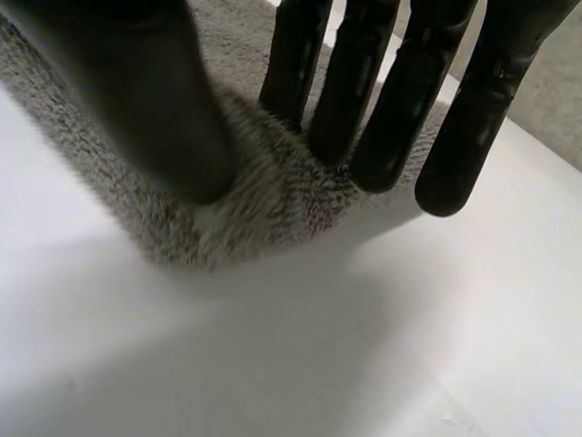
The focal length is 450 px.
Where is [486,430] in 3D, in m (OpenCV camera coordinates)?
(0.063, 0.069, 0.143)

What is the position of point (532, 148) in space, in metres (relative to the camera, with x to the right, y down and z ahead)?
(0.302, -0.087, 0.539)

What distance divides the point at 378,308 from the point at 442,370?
30mm

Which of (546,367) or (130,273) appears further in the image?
(546,367)

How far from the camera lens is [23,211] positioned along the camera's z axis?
0.128 metres

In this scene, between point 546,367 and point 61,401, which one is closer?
point 61,401

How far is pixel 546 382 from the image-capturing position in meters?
0.177

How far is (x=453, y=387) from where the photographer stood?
15.1cm

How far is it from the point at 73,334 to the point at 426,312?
0.413 feet

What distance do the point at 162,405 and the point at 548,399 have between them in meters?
0.148

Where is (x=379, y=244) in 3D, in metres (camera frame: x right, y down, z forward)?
(0.039, 0.011, 0.196)

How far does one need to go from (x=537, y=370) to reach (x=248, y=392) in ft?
0.426

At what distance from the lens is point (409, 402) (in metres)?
0.138

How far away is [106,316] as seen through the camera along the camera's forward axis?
115 mm

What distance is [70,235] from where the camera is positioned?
0.129m

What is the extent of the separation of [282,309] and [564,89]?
60.0 cm

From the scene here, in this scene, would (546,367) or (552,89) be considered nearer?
(546,367)

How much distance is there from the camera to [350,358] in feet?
0.458

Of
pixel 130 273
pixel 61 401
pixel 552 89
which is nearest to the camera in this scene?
pixel 61 401

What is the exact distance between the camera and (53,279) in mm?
117

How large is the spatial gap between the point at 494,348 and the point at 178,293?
0.422 ft

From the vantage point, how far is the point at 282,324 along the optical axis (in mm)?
138

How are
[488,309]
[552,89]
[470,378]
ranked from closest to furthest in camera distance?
[470,378] → [488,309] → [552,89]
